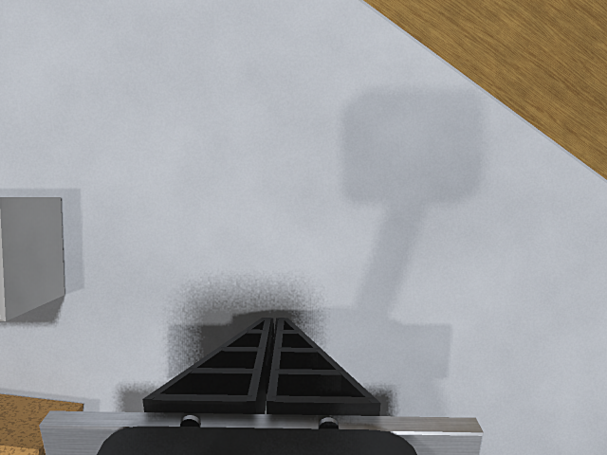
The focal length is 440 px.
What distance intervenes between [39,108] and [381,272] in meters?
0.15

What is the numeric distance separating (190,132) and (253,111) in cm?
2.6

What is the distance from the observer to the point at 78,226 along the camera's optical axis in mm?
173

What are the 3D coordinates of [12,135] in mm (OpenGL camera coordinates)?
(-114, 36, -169)

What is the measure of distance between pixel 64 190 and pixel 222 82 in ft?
0.25

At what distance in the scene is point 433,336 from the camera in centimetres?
18.2

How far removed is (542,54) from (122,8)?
1.09m

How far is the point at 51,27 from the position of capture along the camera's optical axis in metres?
0.17

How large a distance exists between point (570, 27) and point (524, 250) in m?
1.08

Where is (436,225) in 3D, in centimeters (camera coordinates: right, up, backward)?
(5.4, 0.1, -17.9)

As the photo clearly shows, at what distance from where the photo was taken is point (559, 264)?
0.18 m

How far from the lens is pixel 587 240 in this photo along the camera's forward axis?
182 millimetres

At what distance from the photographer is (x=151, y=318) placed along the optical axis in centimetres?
17.7

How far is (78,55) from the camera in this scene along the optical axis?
0.17m

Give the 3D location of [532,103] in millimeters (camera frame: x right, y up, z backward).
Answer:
(527, 285, -1022)

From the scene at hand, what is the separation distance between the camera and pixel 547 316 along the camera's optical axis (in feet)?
0.60

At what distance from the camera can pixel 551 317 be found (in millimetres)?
184
